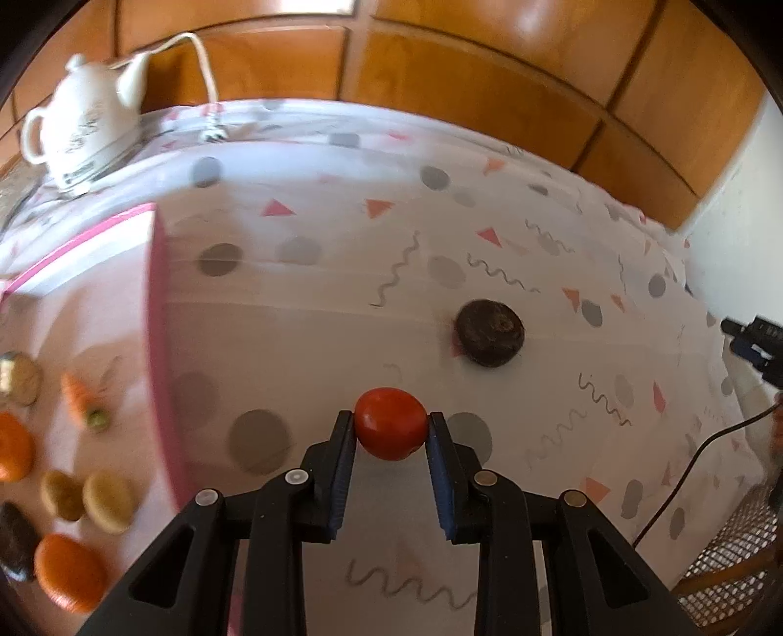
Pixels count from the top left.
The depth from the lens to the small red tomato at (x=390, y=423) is 10.1 centimeters.
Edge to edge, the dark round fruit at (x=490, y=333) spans 4.1 centimeters.
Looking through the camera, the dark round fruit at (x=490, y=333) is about 16.0 centimeters away.
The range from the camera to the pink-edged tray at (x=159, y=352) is 11.5 centimeters.
